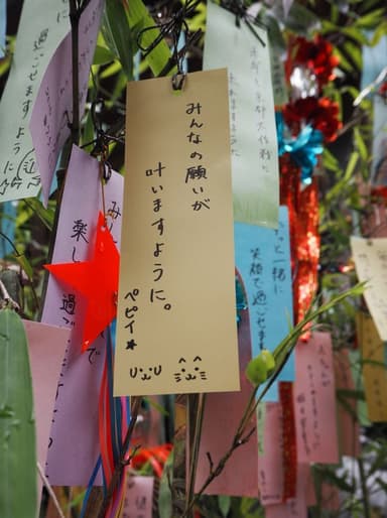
Q: Compute the real length of the pink paper strip seen at (70, 313). Round it.
A: I'd put the pink paper strip seen at (70, 313) at 17 cm.
Q: Sanity check: how long is the red star ornament seen at (94, 282) really? Round it.
A: About 7 cm.
Q: Which is nearer in depth, the blue paper strip seen at (266, 287) or the pink paper strip seen at (70, 313)?
A: It's the pink paper strip.
